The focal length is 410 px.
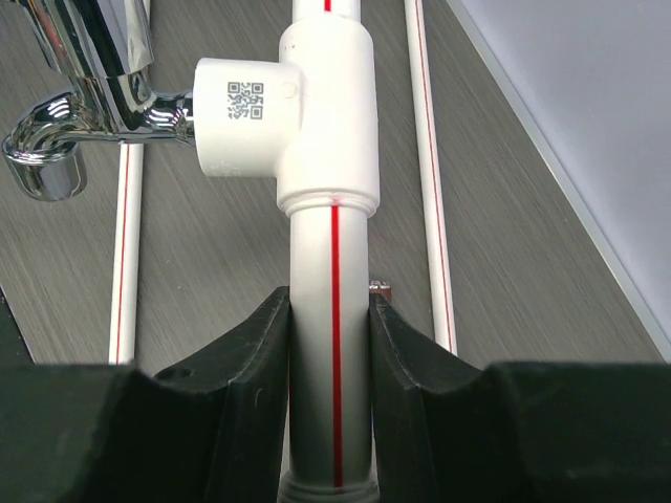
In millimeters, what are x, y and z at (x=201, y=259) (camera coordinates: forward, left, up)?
(497, 164, -10)

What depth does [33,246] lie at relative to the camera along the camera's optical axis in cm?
47.0

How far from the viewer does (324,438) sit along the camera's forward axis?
0.112 m

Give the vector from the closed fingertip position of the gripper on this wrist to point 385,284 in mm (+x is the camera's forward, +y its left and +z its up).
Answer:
(356, -62, -23)

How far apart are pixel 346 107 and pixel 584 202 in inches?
23.24

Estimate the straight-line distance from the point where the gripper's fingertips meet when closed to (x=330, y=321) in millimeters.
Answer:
32

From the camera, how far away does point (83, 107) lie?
119 mm

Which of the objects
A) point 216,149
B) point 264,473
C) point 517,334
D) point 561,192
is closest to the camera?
point 264,473

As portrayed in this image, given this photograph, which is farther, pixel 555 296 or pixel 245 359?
pixel 555 296

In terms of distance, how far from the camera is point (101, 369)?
0.034 meters

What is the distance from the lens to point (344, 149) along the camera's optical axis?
12.5 cm

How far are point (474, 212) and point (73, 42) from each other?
524 millimetres

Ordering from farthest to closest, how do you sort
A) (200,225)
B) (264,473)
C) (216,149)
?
1. (200,225)
2. (216,149)
3. (264,473)

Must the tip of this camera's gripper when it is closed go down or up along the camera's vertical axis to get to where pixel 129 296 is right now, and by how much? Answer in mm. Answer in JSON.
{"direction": "down", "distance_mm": 33}

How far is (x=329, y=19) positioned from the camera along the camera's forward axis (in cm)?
13.2

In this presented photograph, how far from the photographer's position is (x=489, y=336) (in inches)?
20.98

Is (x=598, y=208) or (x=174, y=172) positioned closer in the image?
(x=174, y=172)

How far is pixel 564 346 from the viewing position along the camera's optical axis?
1.791 ft

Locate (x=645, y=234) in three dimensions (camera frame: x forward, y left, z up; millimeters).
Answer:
(545, -413, 23)

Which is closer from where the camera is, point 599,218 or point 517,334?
point 517,334

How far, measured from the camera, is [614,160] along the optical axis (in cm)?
53.7

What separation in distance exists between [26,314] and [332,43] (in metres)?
0.496

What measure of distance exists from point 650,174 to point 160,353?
629mm

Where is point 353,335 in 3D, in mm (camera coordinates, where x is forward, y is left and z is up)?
(119, -5, -25)

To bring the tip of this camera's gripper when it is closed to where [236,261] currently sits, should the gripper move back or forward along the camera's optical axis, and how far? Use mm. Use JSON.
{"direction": "forward", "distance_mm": 353}

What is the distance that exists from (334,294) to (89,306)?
0.452 m

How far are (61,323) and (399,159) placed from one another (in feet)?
1.506
